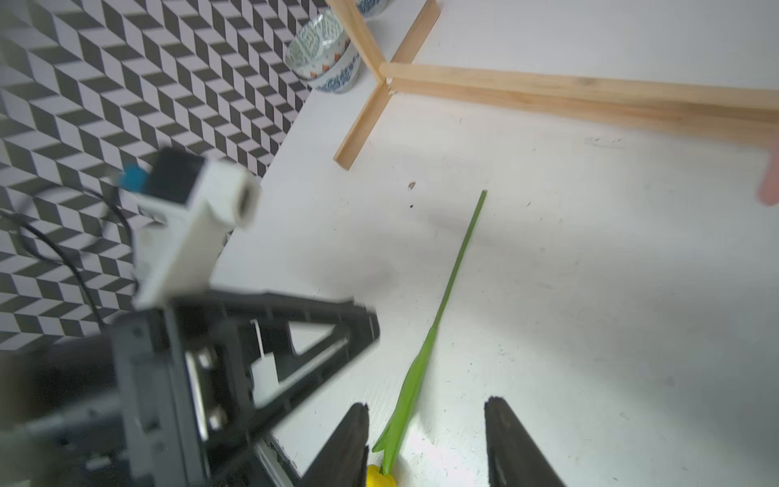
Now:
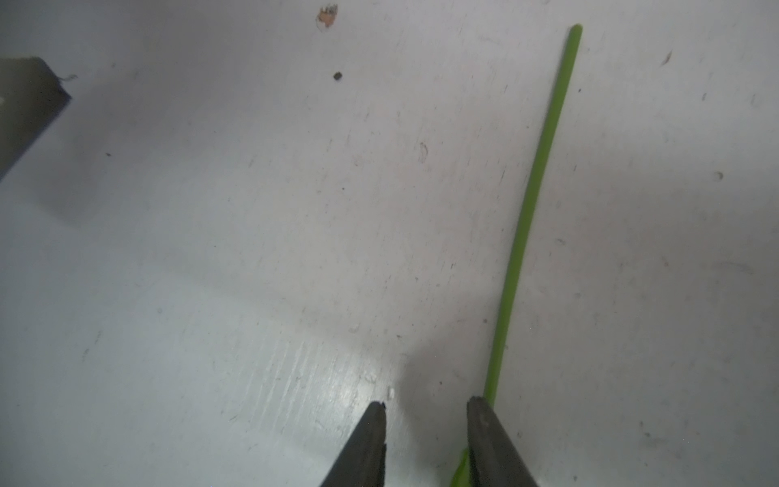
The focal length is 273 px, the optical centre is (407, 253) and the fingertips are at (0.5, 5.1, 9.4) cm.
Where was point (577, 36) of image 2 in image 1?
[484, 194]
